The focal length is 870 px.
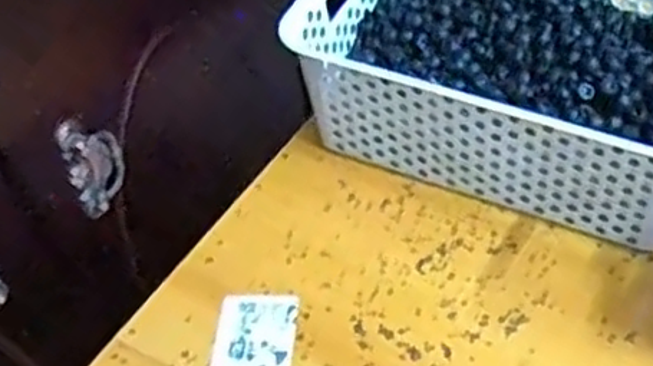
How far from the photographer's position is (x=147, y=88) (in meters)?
0.664

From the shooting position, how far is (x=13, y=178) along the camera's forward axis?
0.598m

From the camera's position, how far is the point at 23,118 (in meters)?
0.583

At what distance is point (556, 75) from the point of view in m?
0.608

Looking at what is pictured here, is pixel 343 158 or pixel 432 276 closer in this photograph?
pixel 432 276

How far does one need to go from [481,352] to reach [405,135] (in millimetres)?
160

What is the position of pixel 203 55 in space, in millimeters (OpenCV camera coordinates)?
(-94, -99, 692)

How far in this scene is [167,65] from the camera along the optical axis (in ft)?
2.195

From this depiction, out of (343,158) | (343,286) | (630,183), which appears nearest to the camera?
(630,183)

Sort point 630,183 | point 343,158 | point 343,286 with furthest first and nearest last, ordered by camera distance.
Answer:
1. point 343,158
2. point 343,286
3. point 630,183

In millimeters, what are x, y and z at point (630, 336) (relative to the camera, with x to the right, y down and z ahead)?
(196, 99, 548)

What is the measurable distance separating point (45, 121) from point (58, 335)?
16.3cm

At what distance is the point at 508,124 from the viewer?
548mm

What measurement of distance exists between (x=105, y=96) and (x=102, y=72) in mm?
20

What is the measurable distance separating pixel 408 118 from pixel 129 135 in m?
0.216

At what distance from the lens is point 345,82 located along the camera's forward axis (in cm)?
59.7

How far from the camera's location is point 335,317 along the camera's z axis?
1.901ft

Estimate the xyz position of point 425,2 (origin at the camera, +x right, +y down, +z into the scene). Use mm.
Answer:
(79, -145, 692)

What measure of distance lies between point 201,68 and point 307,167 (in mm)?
119

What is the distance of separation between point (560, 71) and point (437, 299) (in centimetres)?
18.5

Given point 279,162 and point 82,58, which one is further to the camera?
point 279,162

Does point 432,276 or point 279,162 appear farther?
point 279,162

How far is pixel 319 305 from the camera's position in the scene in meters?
0.587
